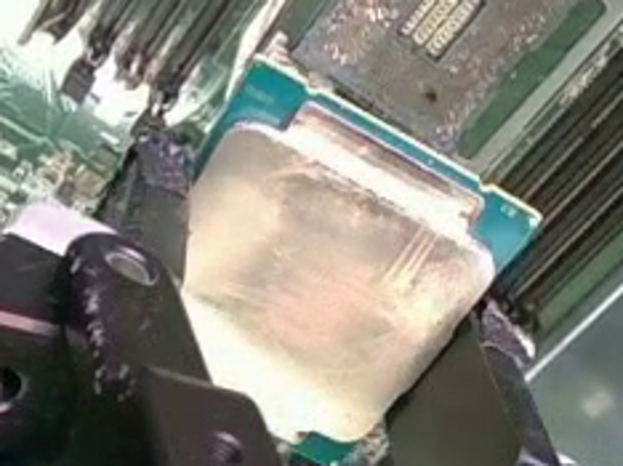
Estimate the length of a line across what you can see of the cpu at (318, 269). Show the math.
True size ≈ 4.1 cm
Edge pixels: (190, 193), (442, 342)
Size in the image = sqrt((442 - 190)^2 + (342 - 193)^2) = 293 px
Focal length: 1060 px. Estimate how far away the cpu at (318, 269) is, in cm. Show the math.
Depth = focal length * true size / size in the image = 1060 * 4.1 / 293 = 14.8 cm
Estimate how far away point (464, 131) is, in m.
0.28
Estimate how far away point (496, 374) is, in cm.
13.9
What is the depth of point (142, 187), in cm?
13.3
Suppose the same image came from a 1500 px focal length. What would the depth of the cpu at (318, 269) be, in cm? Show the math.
Depth = focal length * true size / size in the image = 1500 * 4.1 / 293 = 21.0 cm
